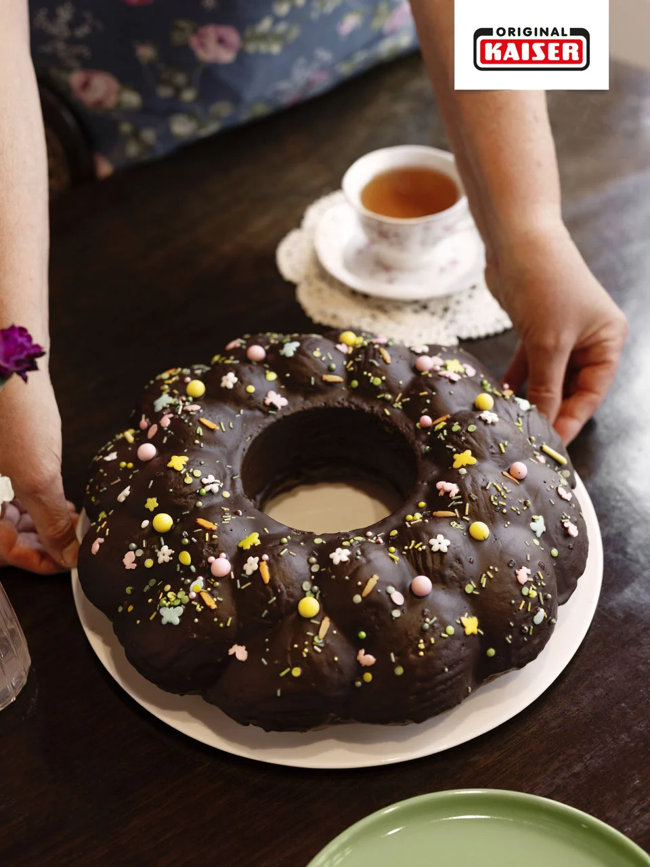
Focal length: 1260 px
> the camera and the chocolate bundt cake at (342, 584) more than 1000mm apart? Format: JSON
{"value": false}
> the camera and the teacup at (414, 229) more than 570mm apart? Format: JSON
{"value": true}
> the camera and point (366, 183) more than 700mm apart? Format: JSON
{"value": true}
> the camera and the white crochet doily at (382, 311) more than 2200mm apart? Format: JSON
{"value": false}
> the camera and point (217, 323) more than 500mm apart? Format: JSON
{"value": true}
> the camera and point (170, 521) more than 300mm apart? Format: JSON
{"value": true}
